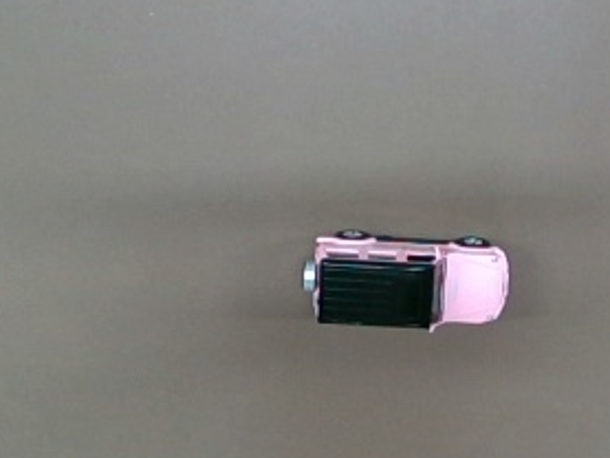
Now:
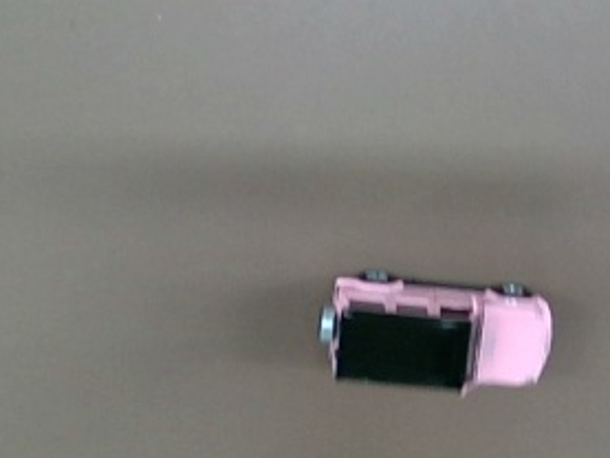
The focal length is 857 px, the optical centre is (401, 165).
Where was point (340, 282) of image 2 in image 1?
[319, 240]
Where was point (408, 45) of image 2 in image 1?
[370, 28]
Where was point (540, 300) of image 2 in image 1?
[497, 249]
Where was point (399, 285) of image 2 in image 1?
[372, 240]
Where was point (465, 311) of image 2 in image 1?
[429, 257]
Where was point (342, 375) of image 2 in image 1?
[324, 319]
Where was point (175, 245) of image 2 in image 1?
[174, 214]
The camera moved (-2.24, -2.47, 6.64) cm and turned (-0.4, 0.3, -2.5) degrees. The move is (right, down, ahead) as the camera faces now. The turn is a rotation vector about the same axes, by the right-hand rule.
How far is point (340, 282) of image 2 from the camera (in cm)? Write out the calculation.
Match in image 1: (319, 240)
Lens distortion: small
With the camera's turn undone = (319, 240) rotated by (0.4, -0.3, 2.5) degrees = (311, 230)
Shift in y = 230 - 282 = -52 px
Pixels from centre = 230 - 165 = 65 px
Depth = (focal length * move down - pixels from centre * move ahead) / shift = (857 * (-2.47) - 65 * 6.64) / (-52) = (-2116.79 - 431.6) / (-52) = -2548.39 / (-52) = 49.0 cm
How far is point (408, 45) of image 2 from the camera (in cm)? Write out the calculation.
Match in image 1: (370, 28)
Lens distortion: small
With the camera's turn undone = (370, 28) rotated by (0.4, -0.3, 2.5) degrees = (372, 21)
Shift in x = 372 - 408 = -36 px
Pixels from centre = 372 - 401 = -29 px
Depth = (focal length * move right - pixels from centre * move ahead) / shift = (857 * (-2.24) - (-29) * 6.64) / (-36) = (-1919.68 - (-192.56)) / (-36) = -1727.12 / (-36) = 48.0 cm
